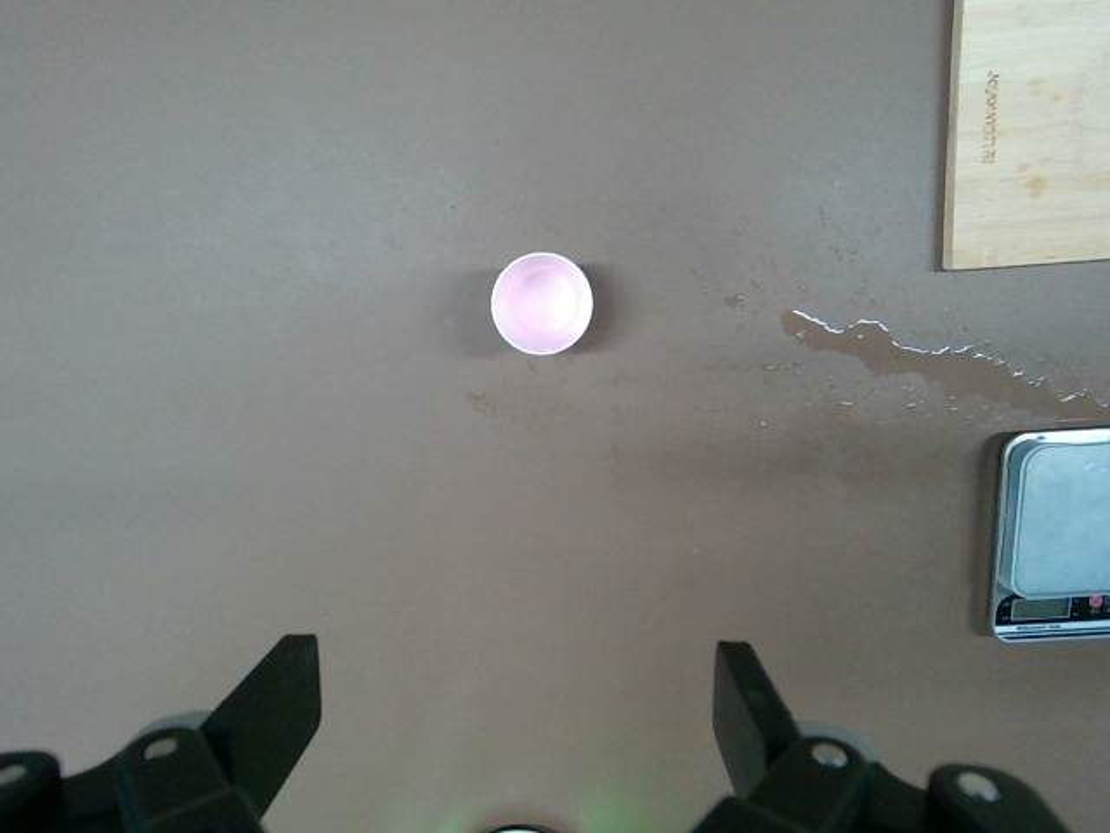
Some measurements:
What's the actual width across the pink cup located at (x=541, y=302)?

8.3 cm

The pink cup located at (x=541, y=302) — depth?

57.5 cm

